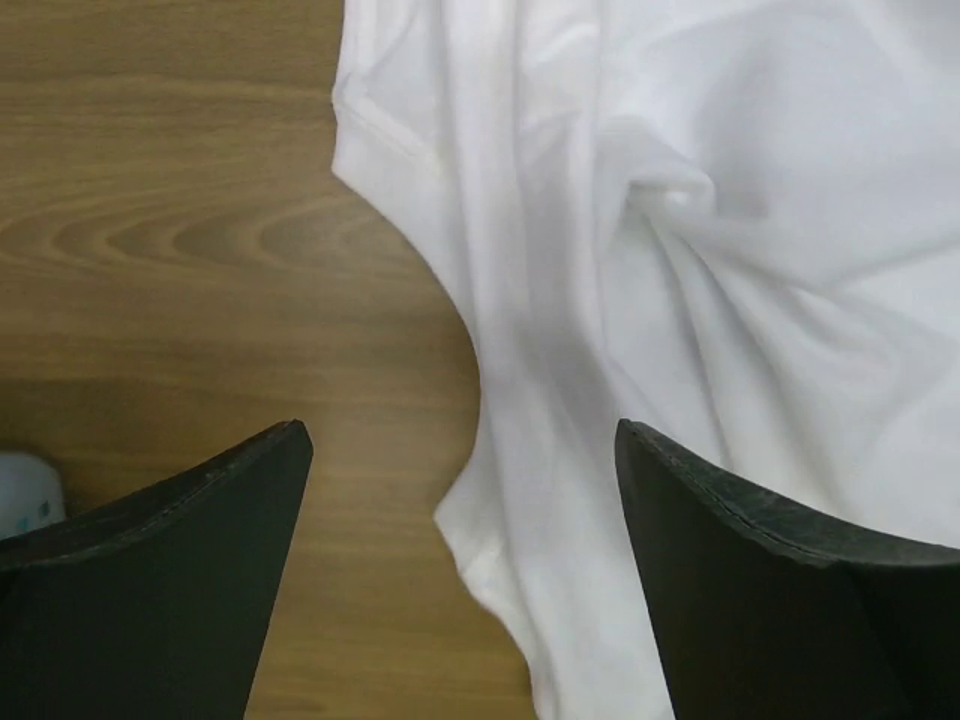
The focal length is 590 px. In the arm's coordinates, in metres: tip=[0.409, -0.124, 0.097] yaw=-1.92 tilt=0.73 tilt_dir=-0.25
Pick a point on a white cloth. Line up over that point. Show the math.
White cloth: at (681, 209)
Where the gripper would land: (487, 376)
Gap right in the image ≈ 0.071 m
Gap up in the image ≈ 0.062 m
Image right, in the arm's axes = (cos(yaw), sin(yaw)) = (cos(-1.92), sin(-1.92)) = (-0.342, -0.940)
Image up, in the arm's axes = (-sin(yaw), cos(yaw)) = (0.940, -0.342)
Move = gap right × image right + gap up × image up = 0.071 × (-0.342, -0.940) + 0.062 × (0.940, -0.342) = (0.034, -0.088) m
Goal = tip + move = (0.409, -0.124) + (0.034, -0.088) = (0.443, -0.212) m
Distance to move = √(0.034² + (-0.088)²) = 0.094 m
Lined up to begin with (within 0.02 m)? 0.094 ≥ 0.02, so no
